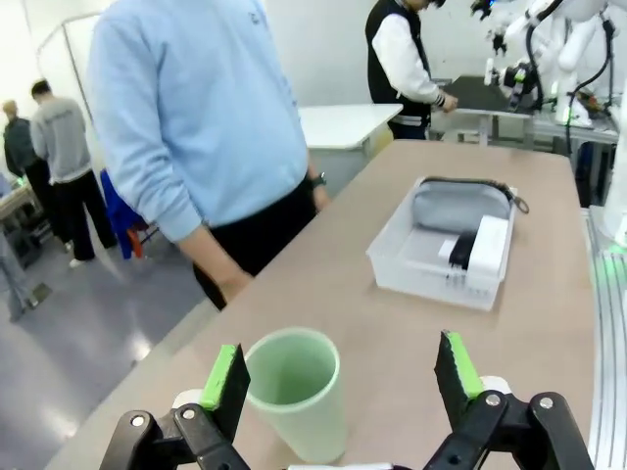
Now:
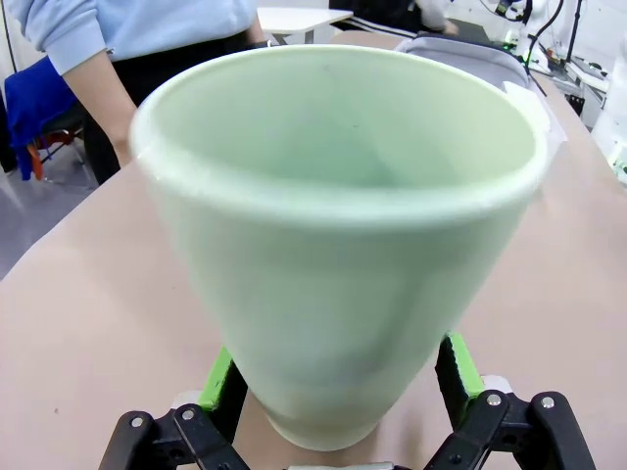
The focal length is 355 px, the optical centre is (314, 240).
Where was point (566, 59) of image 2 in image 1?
[608, 102]
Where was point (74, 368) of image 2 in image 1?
hidden
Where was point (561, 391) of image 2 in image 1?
hidden
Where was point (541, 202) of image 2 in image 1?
[495, 317]
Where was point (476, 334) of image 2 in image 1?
[410, 412]
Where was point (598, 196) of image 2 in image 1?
[556, 300]
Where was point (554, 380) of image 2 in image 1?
hidden
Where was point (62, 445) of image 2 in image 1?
hidden
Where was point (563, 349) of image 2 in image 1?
hidden
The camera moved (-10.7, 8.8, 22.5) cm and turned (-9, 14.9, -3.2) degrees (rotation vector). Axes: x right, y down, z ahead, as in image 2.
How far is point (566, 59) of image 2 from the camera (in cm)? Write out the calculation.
In image 1: (608, 102)
Lens distortion: too large to triangulate
Depth ≈ 157.4 cm
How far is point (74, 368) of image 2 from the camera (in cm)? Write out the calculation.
In image 1: hidden, so can't triangulate
Depth ≈ 17.7 cm
